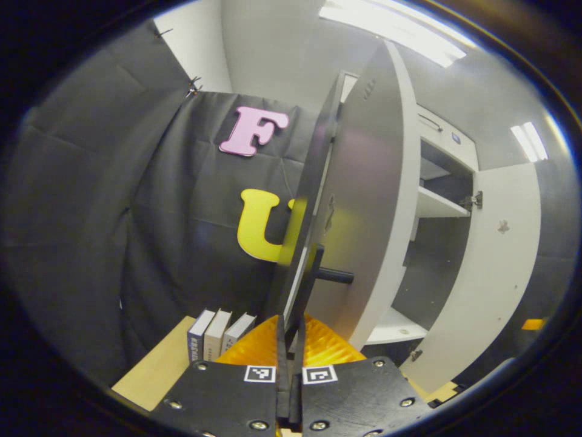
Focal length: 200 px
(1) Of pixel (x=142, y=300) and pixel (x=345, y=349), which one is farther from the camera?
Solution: Farther: pixel (x=142, y=300)
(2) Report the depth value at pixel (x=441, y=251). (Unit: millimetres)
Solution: I'd estimate 532 millimeters.
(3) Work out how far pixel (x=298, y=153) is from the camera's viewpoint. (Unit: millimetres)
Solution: Depth: 805 millimeters.
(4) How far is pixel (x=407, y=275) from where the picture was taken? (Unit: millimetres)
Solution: Approximately 658 millimeters.
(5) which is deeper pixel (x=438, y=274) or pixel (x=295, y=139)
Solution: The more distant is pixel (x=295, y=139).
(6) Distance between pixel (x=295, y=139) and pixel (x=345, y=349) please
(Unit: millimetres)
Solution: Estimated: 878 millimeters.
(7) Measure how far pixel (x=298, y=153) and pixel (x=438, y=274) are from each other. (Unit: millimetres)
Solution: Just about 797 millimeters.
